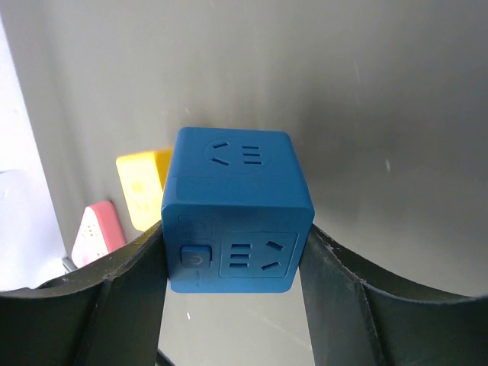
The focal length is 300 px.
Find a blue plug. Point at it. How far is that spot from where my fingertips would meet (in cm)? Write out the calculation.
Where the fingertips would meet: pixel (236, 226), depth ≈ 14.9 cm
Blue plug: pixel (238, 209), depth ≈ 10.7 cm
Ahead = object depth - fingertip depth = 10.7 - 14.9 = -4.2 cm
Right of the fingertips ≈ 0.2 cm
Down from the fingertips ≈ -1.2 cm
Total distance = √(ahead² + right² + down²) = √((-4.2)² + 0.2² + (-1.2)²) = 4.4 cm
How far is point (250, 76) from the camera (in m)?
0.194
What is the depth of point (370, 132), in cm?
14.9
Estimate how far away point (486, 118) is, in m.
0.116
